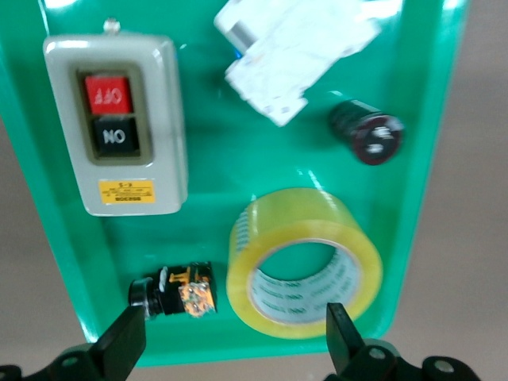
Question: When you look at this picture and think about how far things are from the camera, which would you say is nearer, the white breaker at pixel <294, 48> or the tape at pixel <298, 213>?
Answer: the white breaker

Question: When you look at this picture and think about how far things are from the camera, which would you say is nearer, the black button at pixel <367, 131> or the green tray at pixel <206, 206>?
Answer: the black button

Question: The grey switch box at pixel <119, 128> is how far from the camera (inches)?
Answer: 6.3 inches

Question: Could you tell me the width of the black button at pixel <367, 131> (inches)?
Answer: 1.0 inches

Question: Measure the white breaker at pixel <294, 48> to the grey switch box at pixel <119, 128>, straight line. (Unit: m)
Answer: 0.101 meters

